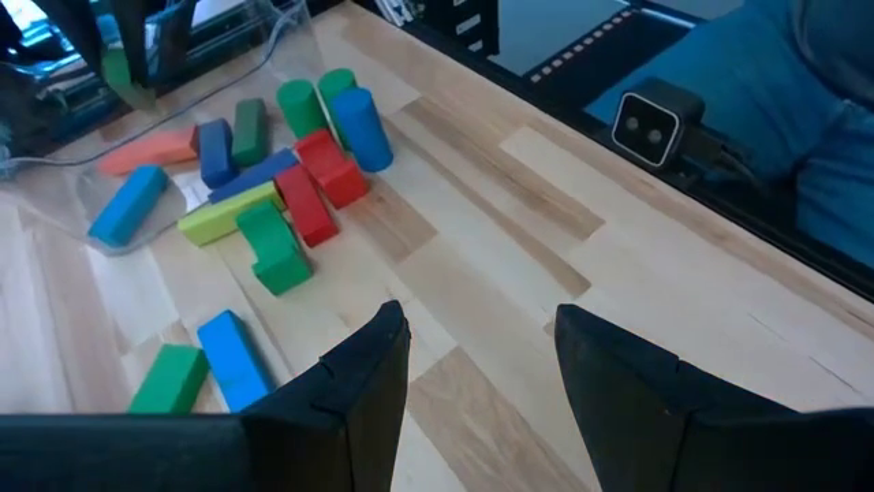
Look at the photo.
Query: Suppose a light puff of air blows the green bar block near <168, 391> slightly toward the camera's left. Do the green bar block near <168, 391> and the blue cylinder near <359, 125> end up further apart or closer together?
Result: further apart
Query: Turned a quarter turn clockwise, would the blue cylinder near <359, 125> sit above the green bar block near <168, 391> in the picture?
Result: no
